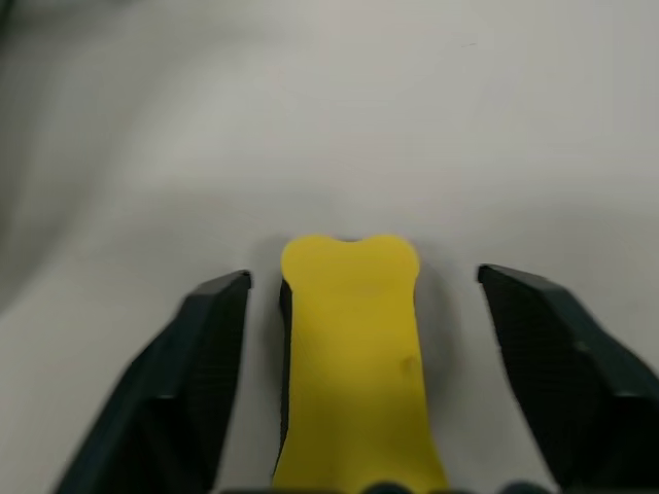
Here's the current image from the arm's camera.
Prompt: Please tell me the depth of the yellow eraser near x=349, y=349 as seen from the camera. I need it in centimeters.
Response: 9.3

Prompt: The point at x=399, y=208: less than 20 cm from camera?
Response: Yes

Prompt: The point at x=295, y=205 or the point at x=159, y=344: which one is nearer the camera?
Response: point at x=159, y=344

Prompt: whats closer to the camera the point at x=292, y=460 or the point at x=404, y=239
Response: point at x=292, y=460

